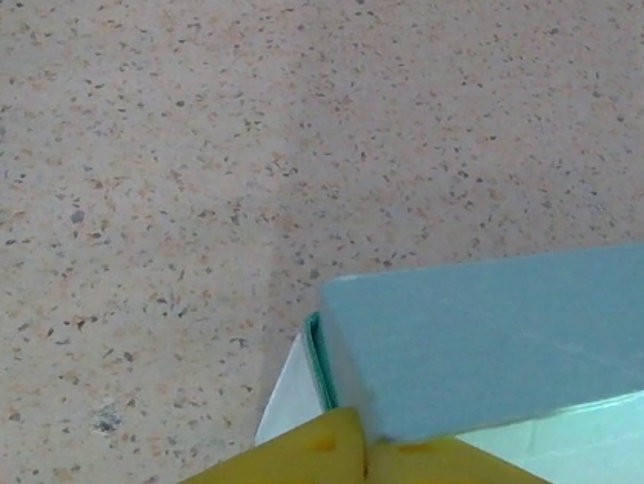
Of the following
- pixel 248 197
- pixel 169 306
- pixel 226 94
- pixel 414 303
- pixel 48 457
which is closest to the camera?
pixel 414 303

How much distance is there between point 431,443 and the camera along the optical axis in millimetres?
80

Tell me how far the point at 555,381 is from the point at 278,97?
0.637 ft

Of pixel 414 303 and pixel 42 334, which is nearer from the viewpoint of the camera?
pixel 414 303

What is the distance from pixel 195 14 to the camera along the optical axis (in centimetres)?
26.8

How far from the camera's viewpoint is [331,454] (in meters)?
0.08

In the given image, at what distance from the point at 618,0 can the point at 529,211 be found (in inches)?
7.00

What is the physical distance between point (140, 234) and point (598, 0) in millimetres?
291

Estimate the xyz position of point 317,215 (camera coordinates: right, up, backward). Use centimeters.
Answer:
(-0.2, 1.0, -23.3)

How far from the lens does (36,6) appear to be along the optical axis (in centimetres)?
25.2

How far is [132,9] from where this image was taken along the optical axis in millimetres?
262

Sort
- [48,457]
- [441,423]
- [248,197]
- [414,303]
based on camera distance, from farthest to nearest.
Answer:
1. [248,197]
2. [48,457]
3. [414,303]
4. [441,423]

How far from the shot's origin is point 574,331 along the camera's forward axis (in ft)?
0.32

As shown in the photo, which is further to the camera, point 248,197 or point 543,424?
point 248,197

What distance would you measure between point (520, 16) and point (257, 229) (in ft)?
0.65

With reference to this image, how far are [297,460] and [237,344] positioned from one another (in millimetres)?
132

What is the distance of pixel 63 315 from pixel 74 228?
32 millimetres

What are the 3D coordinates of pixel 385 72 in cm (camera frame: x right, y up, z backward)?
(2.9, 7.9, -27.5)

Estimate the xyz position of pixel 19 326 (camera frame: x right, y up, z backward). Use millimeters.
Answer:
(-95, -27, -194)

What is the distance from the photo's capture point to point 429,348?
0.311 ft

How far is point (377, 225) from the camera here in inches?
9.32

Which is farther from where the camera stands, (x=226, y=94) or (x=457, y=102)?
(x=457, y=102)

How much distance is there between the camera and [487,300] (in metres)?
0.10
